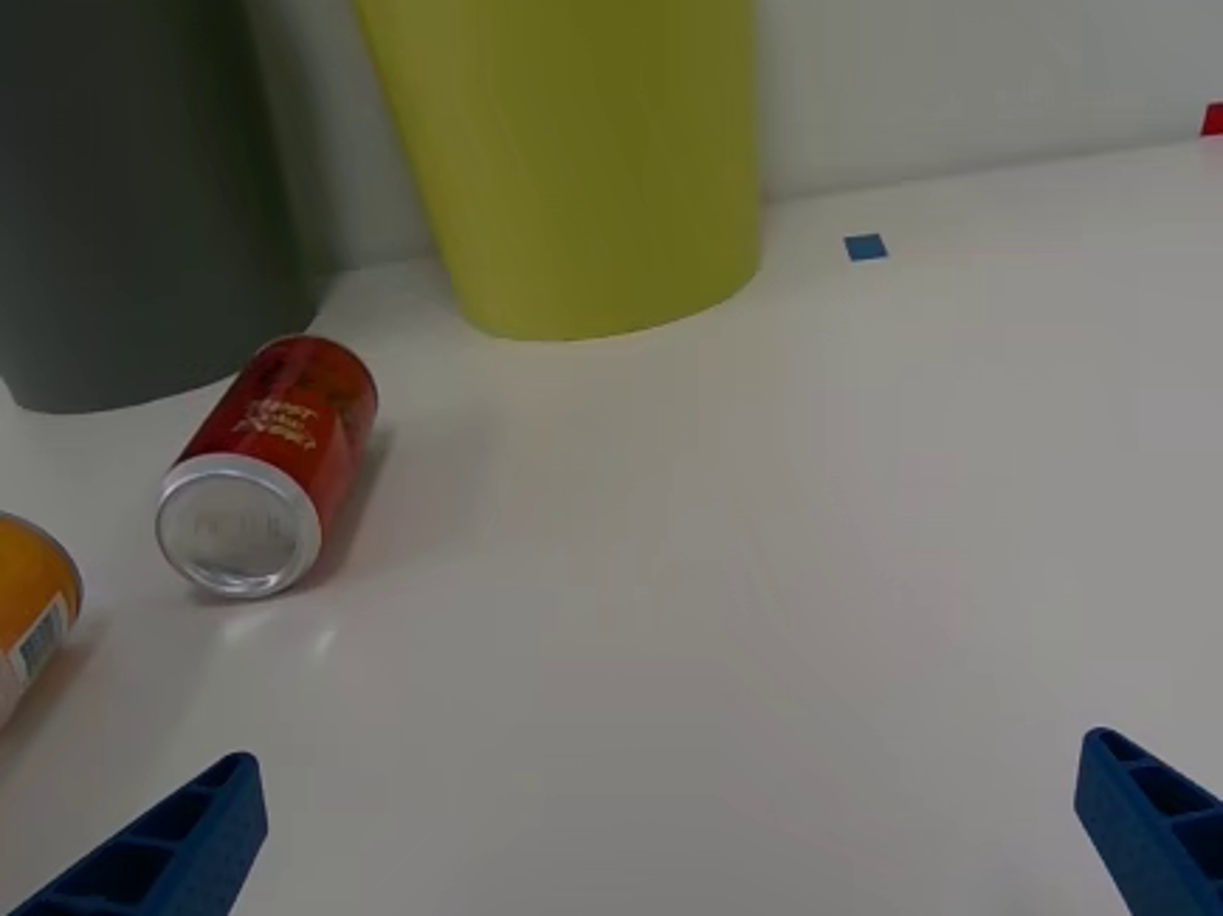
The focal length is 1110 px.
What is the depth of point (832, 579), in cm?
32.1
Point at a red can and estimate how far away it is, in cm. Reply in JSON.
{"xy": [266, 469], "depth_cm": 33.5}
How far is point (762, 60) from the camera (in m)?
0.623
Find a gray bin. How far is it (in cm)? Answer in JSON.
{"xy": [116, 116], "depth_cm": 46.9}
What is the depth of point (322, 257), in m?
0.675
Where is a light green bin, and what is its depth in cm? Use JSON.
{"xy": [553, 32], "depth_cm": 44.0}
